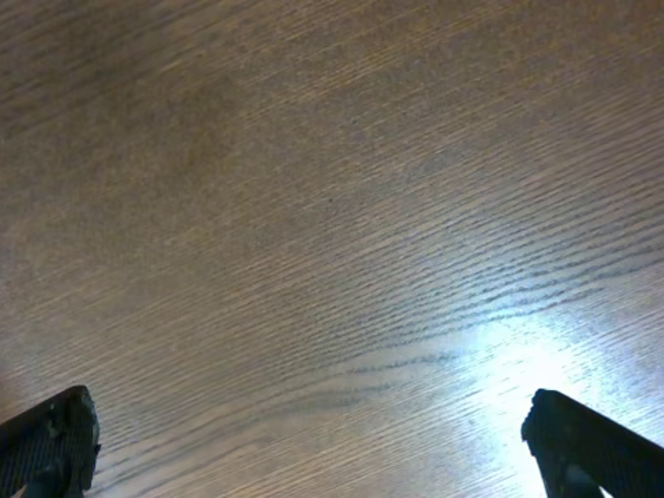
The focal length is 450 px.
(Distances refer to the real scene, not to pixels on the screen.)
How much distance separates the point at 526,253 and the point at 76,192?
19.9 cm

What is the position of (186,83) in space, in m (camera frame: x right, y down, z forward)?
(-0.059, -0.067, 0.178)

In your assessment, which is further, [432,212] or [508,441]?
[508,441]

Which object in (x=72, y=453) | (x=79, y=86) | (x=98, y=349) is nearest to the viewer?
(x=72, y=453)

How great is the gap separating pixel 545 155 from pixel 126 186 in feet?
0.594

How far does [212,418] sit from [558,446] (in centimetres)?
16.3

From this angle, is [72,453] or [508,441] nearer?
[72,453]

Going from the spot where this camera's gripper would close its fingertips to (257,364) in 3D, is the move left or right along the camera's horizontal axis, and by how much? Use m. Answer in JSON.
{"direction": "left", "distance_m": 0.029}

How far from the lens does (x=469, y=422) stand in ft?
0.734

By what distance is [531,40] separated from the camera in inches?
7.49

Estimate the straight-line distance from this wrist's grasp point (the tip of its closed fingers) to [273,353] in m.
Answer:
0.114

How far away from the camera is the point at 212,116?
0.597ft

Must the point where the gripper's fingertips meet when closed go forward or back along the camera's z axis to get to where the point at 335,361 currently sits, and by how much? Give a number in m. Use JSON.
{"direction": "forward", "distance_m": 0.115}

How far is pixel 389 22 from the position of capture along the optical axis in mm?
182

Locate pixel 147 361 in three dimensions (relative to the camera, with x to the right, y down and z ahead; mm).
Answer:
(-84, 51, 200)

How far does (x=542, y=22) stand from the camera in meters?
0.189

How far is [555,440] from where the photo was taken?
0.087m

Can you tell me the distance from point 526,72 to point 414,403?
0.515 feet

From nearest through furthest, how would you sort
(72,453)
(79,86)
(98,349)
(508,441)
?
(72,453) < (79,86) < (98,349) < (508,441)

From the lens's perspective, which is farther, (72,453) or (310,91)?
(310,91)

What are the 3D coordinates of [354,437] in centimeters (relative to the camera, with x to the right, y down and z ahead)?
(1.1, 9.2, 21.9)

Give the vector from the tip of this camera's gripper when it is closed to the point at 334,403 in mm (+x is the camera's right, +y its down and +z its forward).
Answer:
(6, 39, 119)

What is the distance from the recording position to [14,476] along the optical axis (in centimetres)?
6.8

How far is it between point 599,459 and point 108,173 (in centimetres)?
18.5

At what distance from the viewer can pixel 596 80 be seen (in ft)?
0.645

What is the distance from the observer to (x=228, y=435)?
0.693 feet
